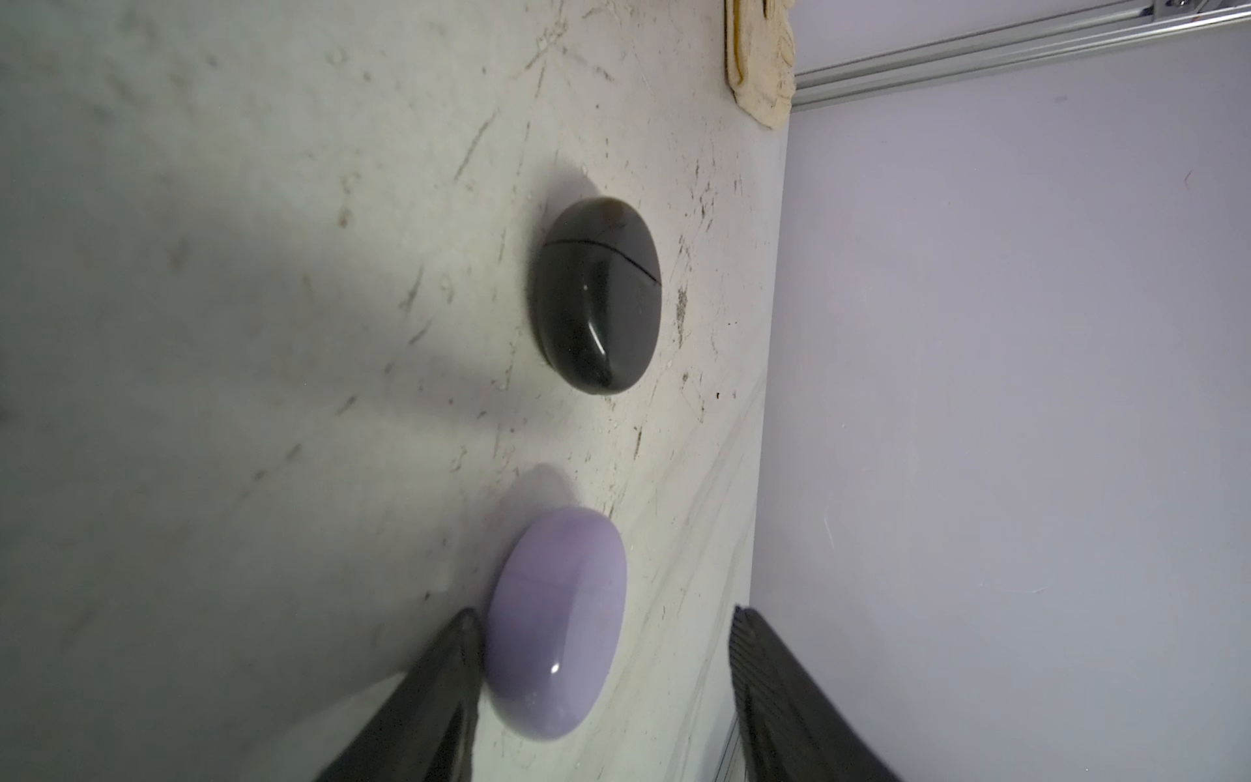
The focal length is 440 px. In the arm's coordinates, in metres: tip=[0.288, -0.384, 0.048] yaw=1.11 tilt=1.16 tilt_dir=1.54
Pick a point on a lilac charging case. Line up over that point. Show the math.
Lilac charging case: pixel (558, 601)
Going straight down, the gripper lands at: (573, 628)
Gap right in the image ≈ -0.003 m
Gap up in the image ≈ 0.008 m
Image right, in the arm's axes = (cos(yaw), sin(yaw)) = (cos(1.11), sin(1.11)) = (0.445, 0.896)
Image up, in the arm's axes = (-sin(yaw), cos(yaw)) = (-0.896, 0.445)
Move = gap right × image right + gap up × image up = -0.003 × (0.445, 0.896) + 0.008 × (-0.896, 0.445) = (-0.009, 0.001) m
Goal = tip + move = (0.288, -0.384) + (-0.009, 0.001) = (0.279, -0.383) m
Distance to move = √((-0.009)² + 0.001²) = 0.009 m
Lined up before moving (within 0.02 m)? 0.009 < 0.02, so yes
